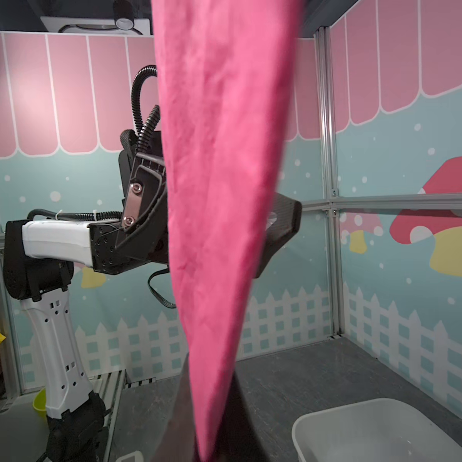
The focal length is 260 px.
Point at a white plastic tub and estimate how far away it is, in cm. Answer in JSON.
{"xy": [376, 430], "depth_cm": 49.7}
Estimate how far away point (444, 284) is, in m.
0.57
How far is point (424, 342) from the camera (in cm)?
62.8
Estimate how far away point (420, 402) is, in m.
0.57
